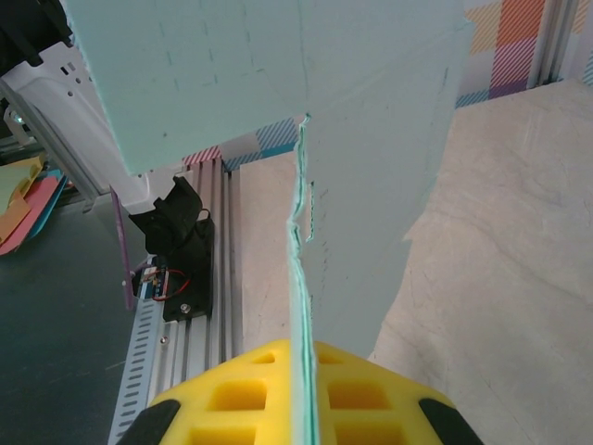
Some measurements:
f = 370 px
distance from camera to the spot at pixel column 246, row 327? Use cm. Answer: 47 centimeters
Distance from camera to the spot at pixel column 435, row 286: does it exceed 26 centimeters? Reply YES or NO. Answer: YES
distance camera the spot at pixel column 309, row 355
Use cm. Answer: 8 centimeters
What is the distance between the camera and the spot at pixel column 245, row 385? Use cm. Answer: 7 centimeters
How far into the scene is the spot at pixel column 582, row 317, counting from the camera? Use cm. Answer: 39 centimeters
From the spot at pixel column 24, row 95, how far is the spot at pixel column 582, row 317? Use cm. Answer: 61 centimeters
